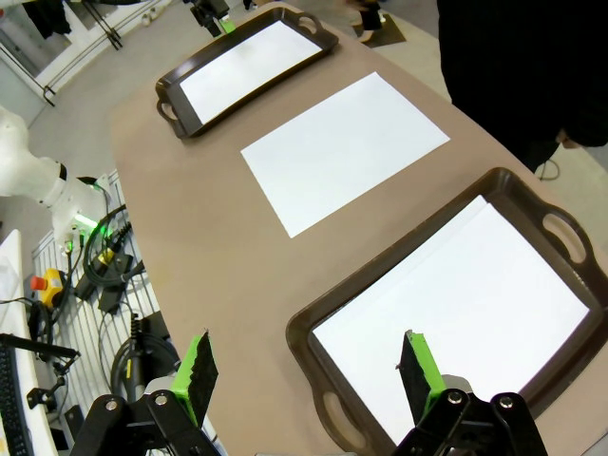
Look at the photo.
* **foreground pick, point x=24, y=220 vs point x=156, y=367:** Point x=156, y=367
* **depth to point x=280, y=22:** 73.6 centimetres
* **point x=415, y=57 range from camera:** 173.8 centimetres
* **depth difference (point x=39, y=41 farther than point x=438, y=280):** 202.2 centimetres
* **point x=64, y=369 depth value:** 64.8 centimetres
